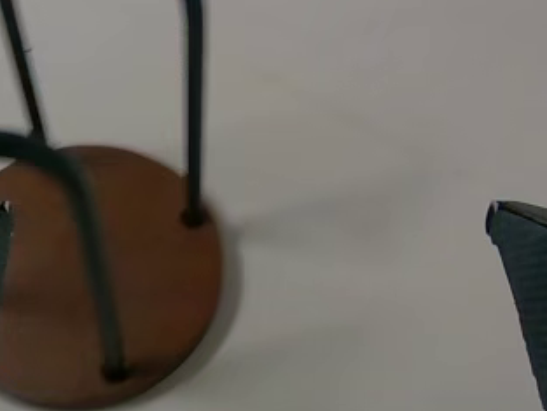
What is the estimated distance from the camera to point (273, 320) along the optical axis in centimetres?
23.9

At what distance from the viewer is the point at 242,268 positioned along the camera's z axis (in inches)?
9.84

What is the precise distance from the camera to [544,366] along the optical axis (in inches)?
3.83

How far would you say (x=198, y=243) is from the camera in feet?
0.82

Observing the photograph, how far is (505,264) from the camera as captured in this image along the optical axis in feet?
0.35

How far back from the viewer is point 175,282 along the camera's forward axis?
24.1 cm

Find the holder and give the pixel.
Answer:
(93, 278)

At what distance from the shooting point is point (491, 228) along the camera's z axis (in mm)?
108
